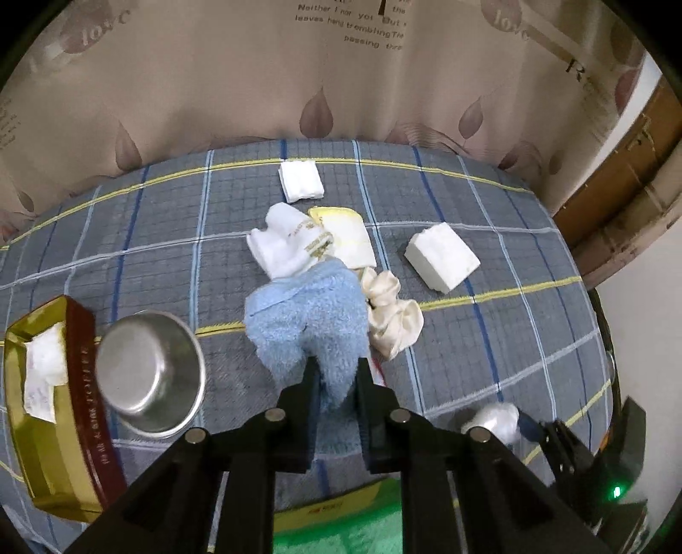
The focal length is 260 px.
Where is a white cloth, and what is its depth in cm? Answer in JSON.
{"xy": [292, 243], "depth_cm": 22.9}
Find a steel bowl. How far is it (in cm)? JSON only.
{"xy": [150, 370], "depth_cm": 16.6}
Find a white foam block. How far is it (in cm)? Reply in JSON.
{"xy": [441, 258], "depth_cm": 26.9}
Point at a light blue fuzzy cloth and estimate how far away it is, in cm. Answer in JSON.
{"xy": [313, 312], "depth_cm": 13.4}
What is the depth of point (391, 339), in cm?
22.3
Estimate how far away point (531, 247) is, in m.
0.35
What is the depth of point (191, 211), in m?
0.27
